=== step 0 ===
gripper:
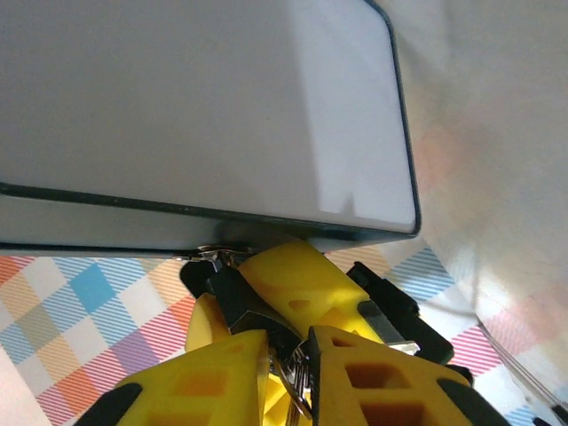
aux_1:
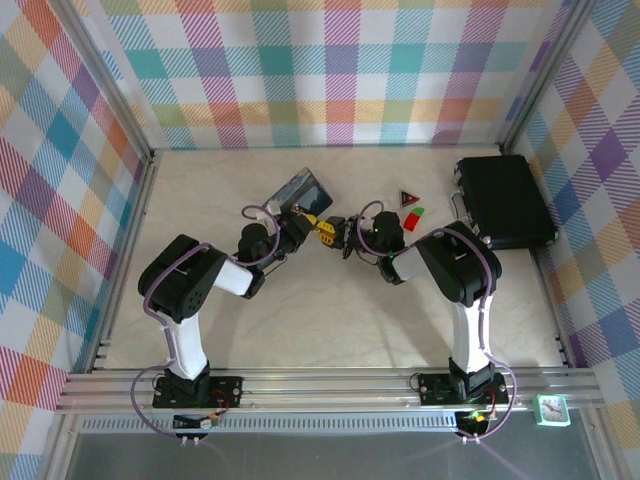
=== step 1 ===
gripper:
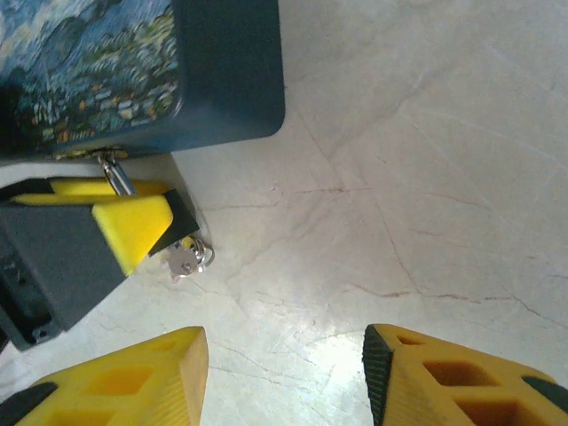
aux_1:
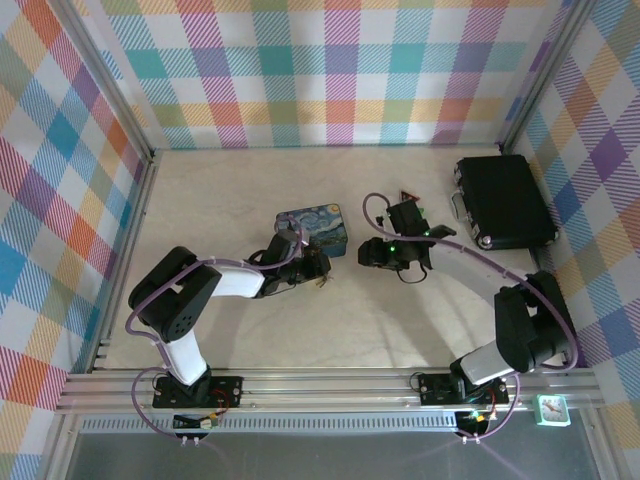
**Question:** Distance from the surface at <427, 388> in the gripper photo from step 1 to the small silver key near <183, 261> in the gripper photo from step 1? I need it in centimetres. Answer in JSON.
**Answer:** {"estimate_cm": 17}

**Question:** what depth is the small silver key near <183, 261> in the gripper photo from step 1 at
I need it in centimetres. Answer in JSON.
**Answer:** {"estimate_cm": 21}

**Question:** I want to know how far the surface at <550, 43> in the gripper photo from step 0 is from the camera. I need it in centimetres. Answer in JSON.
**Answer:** {"estimate_cm": 10}

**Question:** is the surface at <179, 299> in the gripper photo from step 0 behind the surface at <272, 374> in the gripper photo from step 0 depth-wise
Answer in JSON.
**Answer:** {"estimate": true}

